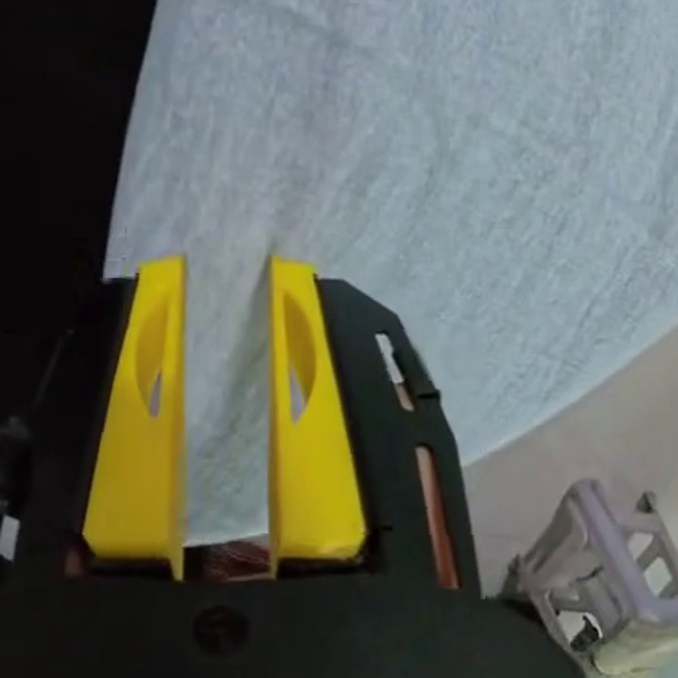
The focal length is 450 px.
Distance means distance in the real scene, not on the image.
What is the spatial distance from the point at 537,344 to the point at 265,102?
7.55 inches

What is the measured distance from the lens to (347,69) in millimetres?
184

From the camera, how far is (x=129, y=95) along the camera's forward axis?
0.586 feet

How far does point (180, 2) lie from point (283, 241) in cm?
12.9

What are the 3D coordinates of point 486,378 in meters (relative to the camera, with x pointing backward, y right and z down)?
(-0.254, 0.084, 0.023)

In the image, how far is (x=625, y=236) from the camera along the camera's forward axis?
0.725 ft

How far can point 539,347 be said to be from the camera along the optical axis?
0.247 meters

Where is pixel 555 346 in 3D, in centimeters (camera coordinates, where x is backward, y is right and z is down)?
(-24.7, 12.4, 0.6)

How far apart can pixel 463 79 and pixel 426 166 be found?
1.78 inches

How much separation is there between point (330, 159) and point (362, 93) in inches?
1.36

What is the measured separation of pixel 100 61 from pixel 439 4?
0.167 meters

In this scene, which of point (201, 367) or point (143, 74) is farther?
point (201, 367)

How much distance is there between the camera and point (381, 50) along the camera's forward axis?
7.13 inches

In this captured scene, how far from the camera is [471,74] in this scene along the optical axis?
0.615 feet

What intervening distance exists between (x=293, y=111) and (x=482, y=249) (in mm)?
115

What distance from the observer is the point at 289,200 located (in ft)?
0.684

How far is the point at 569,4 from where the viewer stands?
17.2 cm

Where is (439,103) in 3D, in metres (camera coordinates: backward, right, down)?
(-0.193, 0.052, -0.107)

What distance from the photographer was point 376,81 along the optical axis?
0.187 m
